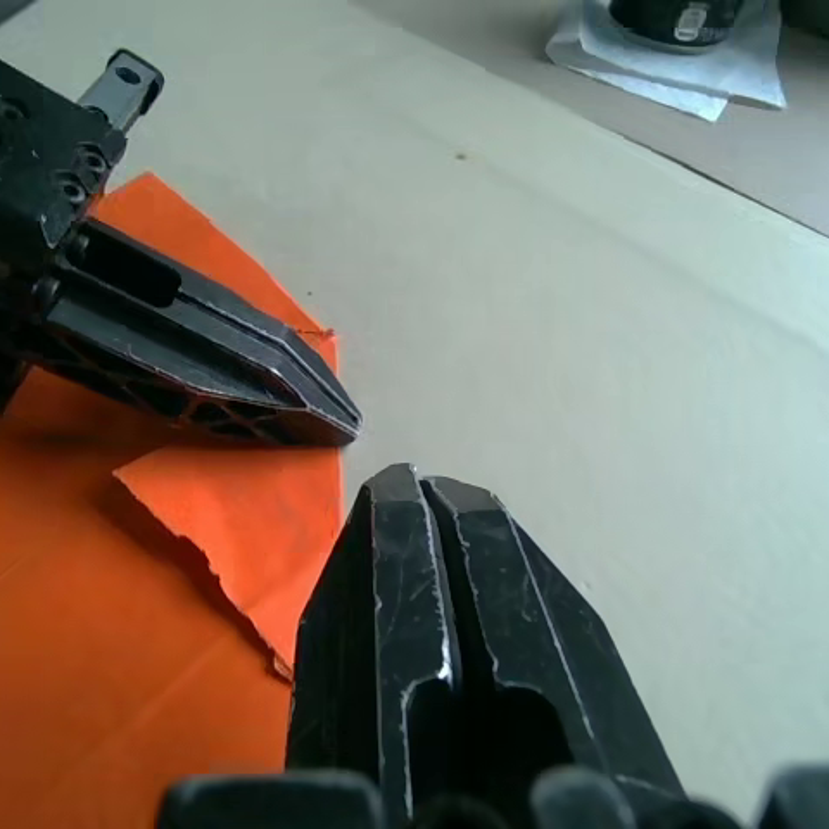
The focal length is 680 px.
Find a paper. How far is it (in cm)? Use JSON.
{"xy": [588, 44], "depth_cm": 28.2}
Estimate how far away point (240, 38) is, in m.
0.275
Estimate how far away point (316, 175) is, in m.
0.224
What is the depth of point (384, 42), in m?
0.283
